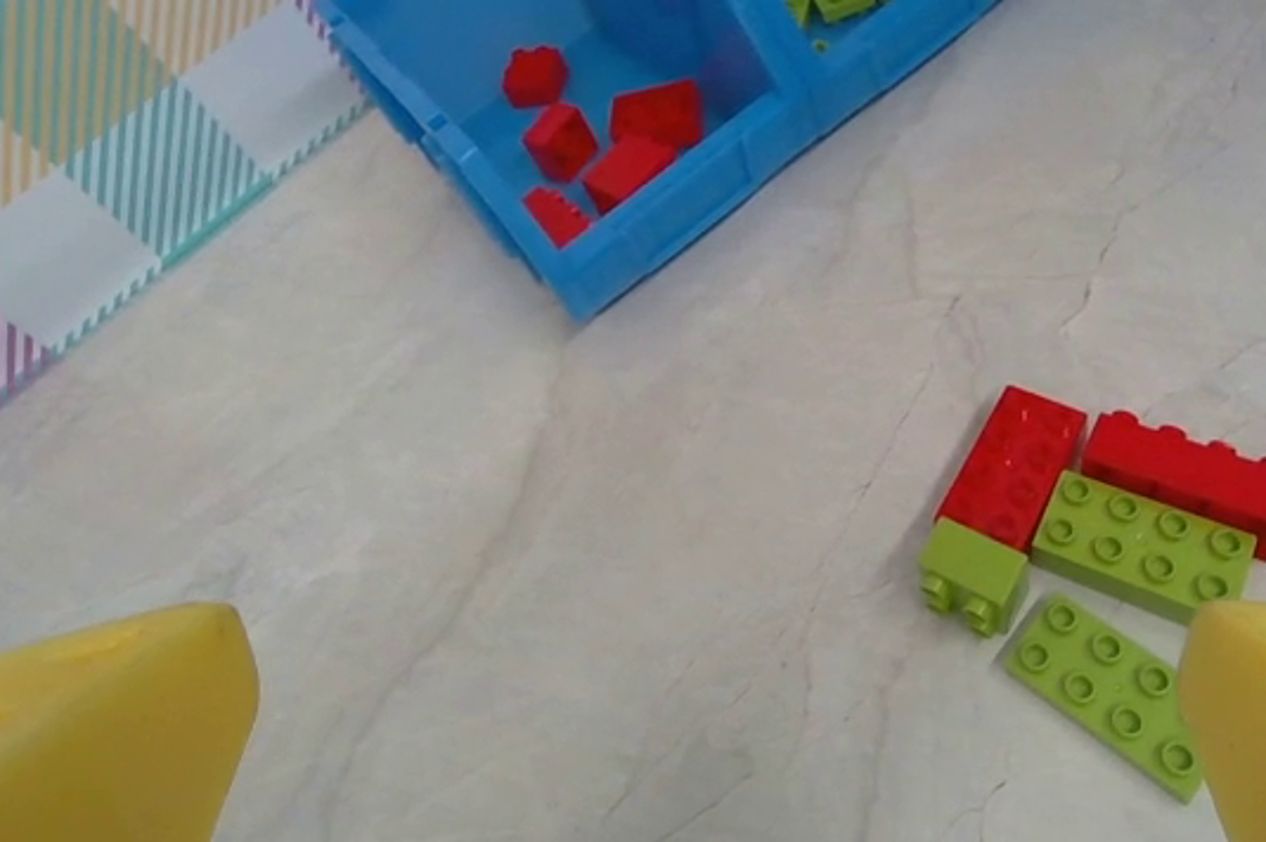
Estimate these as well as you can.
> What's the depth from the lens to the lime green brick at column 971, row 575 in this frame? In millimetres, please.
It's roughly 305mm from the lens.
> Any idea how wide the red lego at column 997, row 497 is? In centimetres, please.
3.1cm wide.
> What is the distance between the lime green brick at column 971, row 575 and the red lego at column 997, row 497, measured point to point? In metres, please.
I'd say 0.037m.
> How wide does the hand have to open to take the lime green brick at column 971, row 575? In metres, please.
That'd be about 0.034m.
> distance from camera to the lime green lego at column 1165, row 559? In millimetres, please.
Depth: 301mm.
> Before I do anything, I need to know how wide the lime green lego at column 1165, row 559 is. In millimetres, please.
I'd say 33mm.
